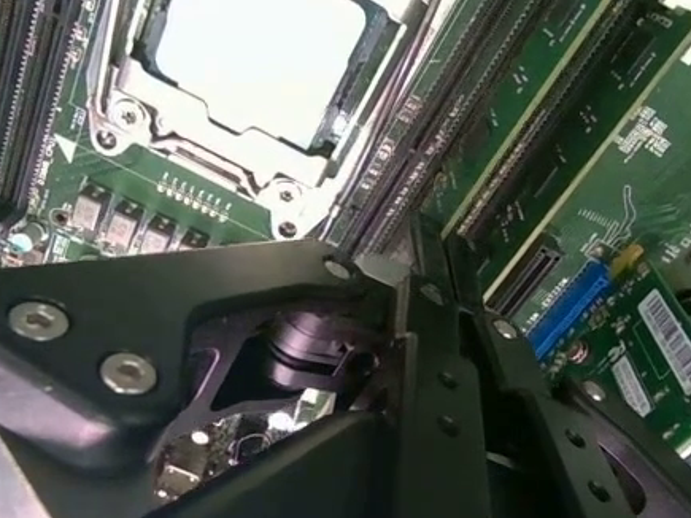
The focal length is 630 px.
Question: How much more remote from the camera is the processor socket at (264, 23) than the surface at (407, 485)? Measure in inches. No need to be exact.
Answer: 3

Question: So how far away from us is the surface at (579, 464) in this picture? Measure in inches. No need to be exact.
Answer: 3

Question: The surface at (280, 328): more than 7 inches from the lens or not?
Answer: no

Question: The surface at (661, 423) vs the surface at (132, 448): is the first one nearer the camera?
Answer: no

